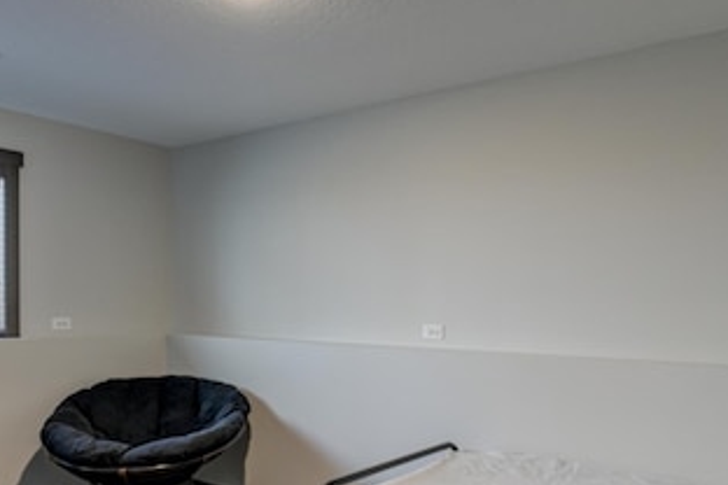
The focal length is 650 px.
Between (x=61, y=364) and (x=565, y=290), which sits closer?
(x=565, y=290)

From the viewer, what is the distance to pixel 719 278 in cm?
273

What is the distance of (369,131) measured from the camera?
3955 mm

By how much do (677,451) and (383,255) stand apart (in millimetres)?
1869

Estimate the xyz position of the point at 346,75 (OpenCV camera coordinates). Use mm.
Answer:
(-87, -830, 3428)

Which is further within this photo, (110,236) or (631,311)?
(110,236)

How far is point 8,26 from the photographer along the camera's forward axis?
2.87 metres

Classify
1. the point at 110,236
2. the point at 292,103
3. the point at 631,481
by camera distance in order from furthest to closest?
the point at 110,236 → the point at 292,103 → the point at 631,481

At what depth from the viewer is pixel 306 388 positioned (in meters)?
3.89

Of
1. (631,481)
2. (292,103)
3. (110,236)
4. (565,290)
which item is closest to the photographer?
(631,481)

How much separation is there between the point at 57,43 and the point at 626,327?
9.42ft

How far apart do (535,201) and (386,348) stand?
1.13 m

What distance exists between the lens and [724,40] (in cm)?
283

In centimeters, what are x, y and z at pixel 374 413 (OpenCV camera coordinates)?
(6, 98, 359)

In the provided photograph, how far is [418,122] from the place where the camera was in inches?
148

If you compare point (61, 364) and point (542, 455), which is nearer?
point (542, 455)

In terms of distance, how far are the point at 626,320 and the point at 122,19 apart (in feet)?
8.30

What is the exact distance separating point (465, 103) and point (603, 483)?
2039 mm

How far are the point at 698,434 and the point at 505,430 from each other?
0.88 meters

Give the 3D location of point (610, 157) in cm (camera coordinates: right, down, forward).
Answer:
(115, -38, 308)

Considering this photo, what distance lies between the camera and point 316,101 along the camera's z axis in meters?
3.87

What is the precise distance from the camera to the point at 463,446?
3.25 m

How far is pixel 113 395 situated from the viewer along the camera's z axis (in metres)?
4.21
